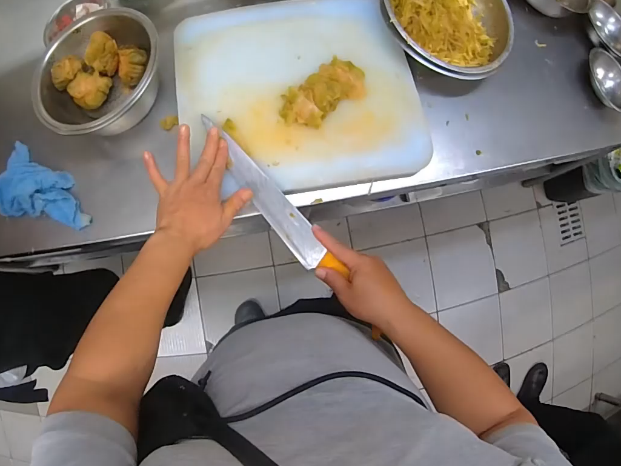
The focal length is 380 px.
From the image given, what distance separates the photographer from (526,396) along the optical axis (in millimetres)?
1415

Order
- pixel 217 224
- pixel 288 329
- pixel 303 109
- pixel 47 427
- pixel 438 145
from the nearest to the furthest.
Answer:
1. pixel 47 427
2. pixel 288 329
3. pixel 217 224
4. pixel 303 109
5. pixel 438 145

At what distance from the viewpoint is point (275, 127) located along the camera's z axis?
548 mm

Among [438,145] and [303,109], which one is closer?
[303,109]

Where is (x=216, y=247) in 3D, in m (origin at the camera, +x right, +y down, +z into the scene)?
(-0.359, 0.058, 1.412)

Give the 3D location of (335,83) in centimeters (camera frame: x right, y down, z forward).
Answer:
(4.4, -22.6, 53.9)

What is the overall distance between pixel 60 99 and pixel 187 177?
28.9 cm

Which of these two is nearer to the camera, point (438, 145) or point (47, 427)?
point (47, 427)

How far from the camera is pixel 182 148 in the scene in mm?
486

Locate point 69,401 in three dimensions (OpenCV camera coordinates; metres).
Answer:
(-0.213, 0.166, 0.269)

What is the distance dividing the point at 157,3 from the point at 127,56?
0.642ft

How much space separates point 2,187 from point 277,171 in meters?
0.500

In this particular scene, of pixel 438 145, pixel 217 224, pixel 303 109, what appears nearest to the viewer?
pixel 217 224

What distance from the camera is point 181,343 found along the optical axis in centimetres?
140.0

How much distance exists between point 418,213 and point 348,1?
1035 millimetres

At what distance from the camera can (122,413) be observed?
0.993 ft

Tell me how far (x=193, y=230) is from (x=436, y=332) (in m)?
0.339

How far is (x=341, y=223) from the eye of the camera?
56.97 inches

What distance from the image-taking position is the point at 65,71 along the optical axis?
18.78 inches

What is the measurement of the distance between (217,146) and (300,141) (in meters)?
0.123

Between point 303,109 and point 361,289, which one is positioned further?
point 303,109

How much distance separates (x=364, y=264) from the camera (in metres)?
0.480

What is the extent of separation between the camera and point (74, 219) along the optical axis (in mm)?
533
